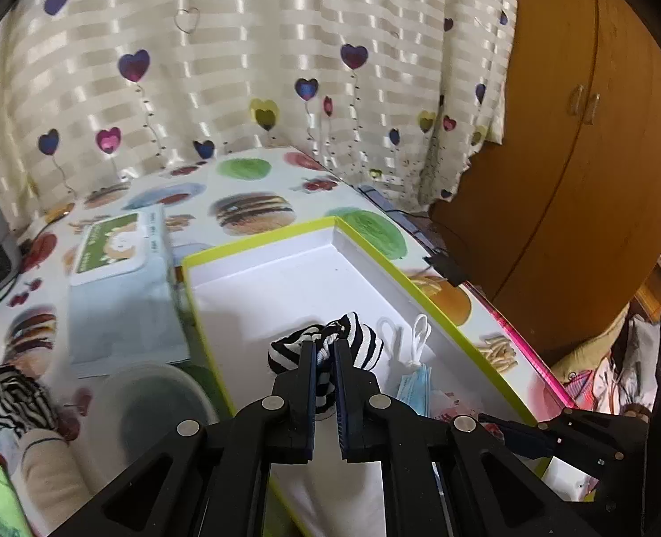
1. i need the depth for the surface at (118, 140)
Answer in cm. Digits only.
33.3
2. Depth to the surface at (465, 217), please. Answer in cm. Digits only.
86.9
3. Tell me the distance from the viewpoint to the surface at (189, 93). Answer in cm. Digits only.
36.3
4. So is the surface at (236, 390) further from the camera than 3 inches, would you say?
yes
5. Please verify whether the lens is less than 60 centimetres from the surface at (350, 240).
yes
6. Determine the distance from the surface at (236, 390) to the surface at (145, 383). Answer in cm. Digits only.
7.2
